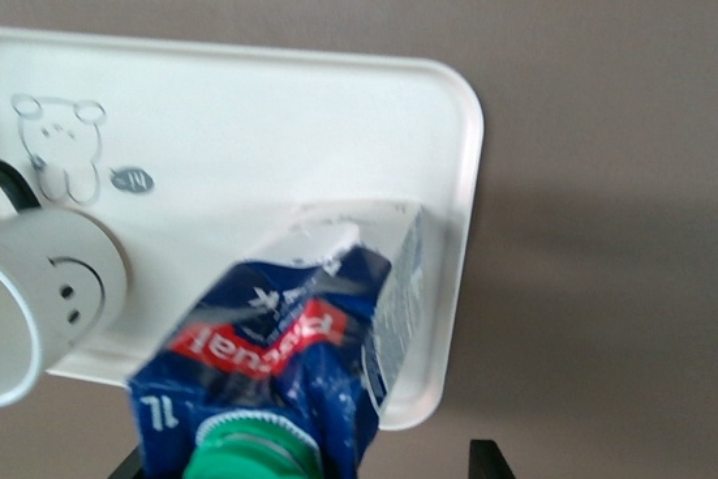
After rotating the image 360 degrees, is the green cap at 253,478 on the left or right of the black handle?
Right.
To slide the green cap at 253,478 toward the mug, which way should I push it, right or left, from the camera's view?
Left.
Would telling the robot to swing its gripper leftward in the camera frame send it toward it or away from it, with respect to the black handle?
Toward it.
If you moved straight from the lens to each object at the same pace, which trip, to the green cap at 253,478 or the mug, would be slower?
The mug.
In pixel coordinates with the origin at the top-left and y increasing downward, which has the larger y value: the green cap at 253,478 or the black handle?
The green cap.
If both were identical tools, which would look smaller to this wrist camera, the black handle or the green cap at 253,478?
The black handle.
